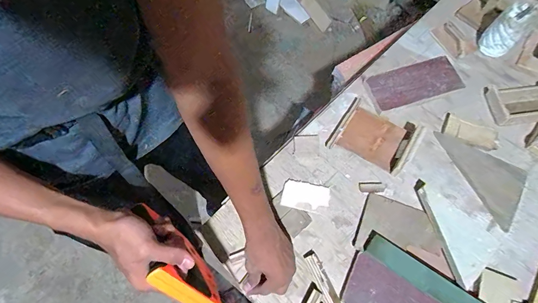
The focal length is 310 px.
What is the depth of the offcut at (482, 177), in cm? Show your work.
Edge pixels: (436, 132), (507, 231)
Actual size ≈ 23.8 cm
Size in pixels = √((507 - 436)² + (231 - 132)²) = 122 px
Depth = focal length · actual size / size in pixels = 310 · 23.8 / 122 = 60.5 cm
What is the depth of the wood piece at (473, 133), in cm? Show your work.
Edge pixels: (443, 122), (497, 142)
Actual size ≈ 11.7 cm
Size in pixels = √((497 - 443)² + (142 - 122)²) = 58 px
Depth = focal length · actual size / size in pixels = 310 · 11.7 / 58 = 62.5 cm
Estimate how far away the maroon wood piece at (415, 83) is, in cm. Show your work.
Edge pixels: (372, 97), (456, 71)
Actual size ≈ 19.4 cm
Size in pixels = √((456 - 372)² + (97 - 71)²) = 88 px
Depth = focal length · actual size / size in pixels = 310 · 19.4 / 88 = 68.3 cm
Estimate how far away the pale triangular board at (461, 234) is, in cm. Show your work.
Edge pixels: (419, 179), (470, 290)
Actual size ≈ 21.6 cm
Size in pixels = √((470 - 419)² + (290 - 179)²) = 122 px
Depth = focal length · actual size / size in pixels = 310 · 21.6 / 122 = 54.9 cm
